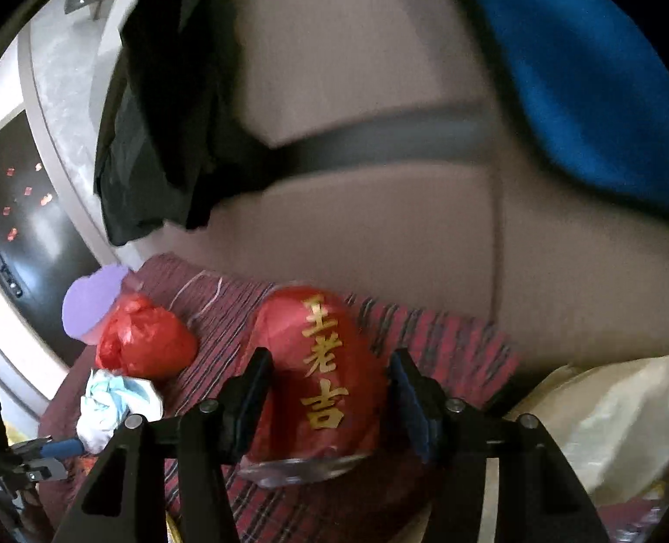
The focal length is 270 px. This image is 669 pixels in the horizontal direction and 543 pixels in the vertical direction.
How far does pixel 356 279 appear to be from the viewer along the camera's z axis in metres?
0.184

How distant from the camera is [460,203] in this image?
0.107 meters

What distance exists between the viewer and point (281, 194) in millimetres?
169

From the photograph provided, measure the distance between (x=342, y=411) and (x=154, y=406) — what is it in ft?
0.463

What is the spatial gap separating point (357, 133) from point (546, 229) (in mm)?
96

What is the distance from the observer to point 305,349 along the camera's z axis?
11.0 cm

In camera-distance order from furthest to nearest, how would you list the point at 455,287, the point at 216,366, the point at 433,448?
the point at 216,366, the point at 455,287, the point at 433,448

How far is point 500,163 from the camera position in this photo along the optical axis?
0.084 meters

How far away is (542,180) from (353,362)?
0.108 meters

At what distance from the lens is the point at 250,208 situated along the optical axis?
0.198 m

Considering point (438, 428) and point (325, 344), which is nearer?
point (438, 428)

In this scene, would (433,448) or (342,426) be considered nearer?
(433,448)

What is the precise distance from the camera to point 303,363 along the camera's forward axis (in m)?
0.105

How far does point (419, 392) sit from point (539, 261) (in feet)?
0.268

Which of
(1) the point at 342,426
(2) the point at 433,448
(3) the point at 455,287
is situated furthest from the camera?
(3) the point at 455,287

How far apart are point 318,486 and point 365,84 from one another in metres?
0.185

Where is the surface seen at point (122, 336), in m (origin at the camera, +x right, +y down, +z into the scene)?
(-0.166, 0.049, 0.155)

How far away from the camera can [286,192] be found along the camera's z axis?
0.543 feet

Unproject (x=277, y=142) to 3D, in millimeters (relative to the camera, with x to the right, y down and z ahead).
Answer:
(-33, -76, 140)

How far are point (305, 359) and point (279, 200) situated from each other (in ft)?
0.366

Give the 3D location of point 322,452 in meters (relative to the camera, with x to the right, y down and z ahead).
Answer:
(-0.004, 0.065, 0.080)

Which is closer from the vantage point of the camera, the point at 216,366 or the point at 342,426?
the point at 342,426

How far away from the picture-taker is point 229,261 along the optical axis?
286 millimetres
